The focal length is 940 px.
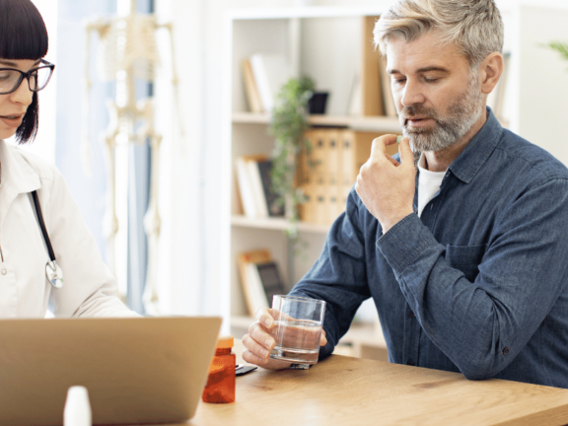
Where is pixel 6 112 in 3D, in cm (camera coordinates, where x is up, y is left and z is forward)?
(18, 50, 170)

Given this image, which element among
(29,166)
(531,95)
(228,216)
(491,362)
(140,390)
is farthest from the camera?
(228,216)

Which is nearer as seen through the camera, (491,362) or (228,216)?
(491,362)

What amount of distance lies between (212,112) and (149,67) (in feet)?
2.57

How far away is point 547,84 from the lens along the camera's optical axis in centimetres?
359

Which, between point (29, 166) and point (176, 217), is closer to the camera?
point (29, 166)

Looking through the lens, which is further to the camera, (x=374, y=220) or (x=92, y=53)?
(x=92, y=53)

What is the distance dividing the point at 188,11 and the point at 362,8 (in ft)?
3.08

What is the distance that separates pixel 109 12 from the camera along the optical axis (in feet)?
13.6

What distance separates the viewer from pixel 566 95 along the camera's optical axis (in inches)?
147

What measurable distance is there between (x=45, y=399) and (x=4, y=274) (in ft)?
1.81

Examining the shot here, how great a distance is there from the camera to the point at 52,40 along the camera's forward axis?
12.7ft

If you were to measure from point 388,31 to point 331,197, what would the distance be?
230 centimetres

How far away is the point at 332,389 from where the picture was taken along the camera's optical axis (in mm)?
1486

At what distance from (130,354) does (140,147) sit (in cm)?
322

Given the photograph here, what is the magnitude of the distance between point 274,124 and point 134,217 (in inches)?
31.8

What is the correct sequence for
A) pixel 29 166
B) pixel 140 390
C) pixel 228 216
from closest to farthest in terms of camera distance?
pixel 140 390, pixel 29 166, pixel 228 216

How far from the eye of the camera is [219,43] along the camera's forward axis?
4.46 metres

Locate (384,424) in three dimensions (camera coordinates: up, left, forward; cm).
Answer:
(-29, -14, 128)

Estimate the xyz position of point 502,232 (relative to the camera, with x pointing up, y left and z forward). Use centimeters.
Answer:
(-3, -39, 165)

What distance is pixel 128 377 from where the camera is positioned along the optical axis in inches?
47.4

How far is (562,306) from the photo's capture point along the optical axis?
1.71 m

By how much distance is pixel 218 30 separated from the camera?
4440mm
